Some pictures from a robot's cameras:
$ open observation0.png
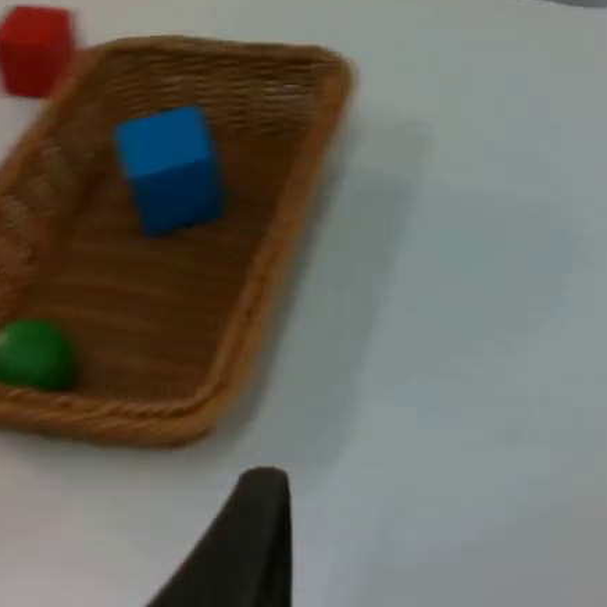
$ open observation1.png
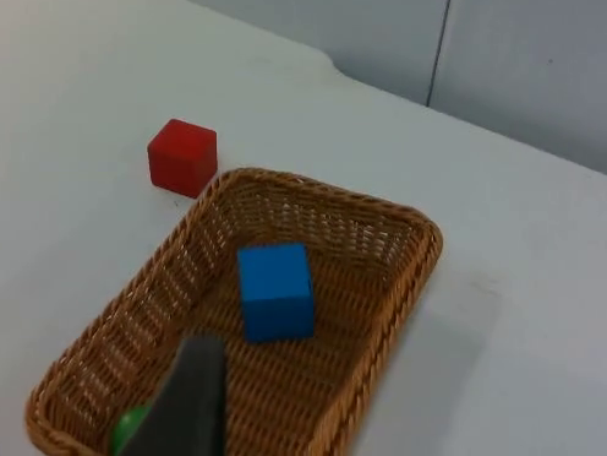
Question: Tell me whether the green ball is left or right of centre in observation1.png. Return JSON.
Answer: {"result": "left"}

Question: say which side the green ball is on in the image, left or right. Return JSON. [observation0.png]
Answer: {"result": "left"}

